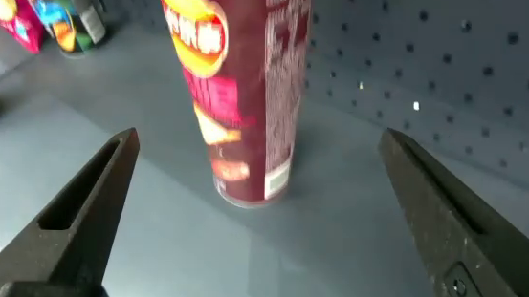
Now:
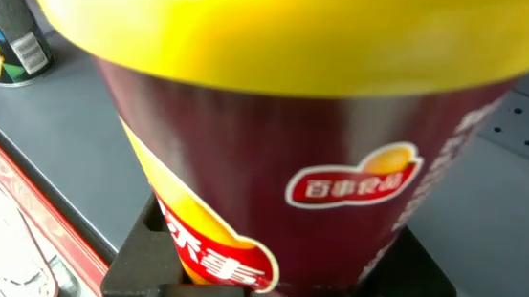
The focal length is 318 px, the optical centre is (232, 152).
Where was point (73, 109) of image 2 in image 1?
[11, 161]
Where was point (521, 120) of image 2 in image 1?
[454, 127]
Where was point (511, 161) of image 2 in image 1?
[450, 169]
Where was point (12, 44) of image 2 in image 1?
out of view
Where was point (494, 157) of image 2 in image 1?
hidden
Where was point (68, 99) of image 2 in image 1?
[8, 151]
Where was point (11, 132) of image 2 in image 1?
out of view
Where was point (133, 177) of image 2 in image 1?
hidden
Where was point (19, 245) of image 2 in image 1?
hidden
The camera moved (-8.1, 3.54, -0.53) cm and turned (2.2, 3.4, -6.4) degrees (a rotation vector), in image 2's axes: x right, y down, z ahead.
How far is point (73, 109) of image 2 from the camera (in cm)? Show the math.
Match in image 1: (11, 161)
Lens distortion: small
With the camera's turn undone = (11, 161) rotated by (-2.2, -3.4, 6.4) degrees = (-19, 147)
Disparity in x = -19 - 73 = -92 px
Pixels from centre = -19 - 232 = -251 px
Depth = (focal length * move right - pixels from centre * move ahead) / disparity = (318 * (-8.1) - (-251) * (-0.53)) / (-92) = (-2575.8 - 133.03) / (-92) = -2708.83 / (-92) = 29.4 cm
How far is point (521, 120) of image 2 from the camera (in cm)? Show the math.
Match in image 1: (454, 127)
Lens distortion: small
With the camera's turn undone = (454, 127) rotated by (-2.2, -3.4, 6.4) degrees = (428, 163)
Disparity in x = 428 - 521 = -93 px
Pixels from centre = 428 - 232 = 196 px
Depth = (focal length * move right - pixels from centre * move ahead) / disparity = (318 * (-8.1) - 196 * (-0.53)) / (-93) = (-2575.8 - (-103.88)) / (-93) = -2471.92 / (-93) = 26.6 cm
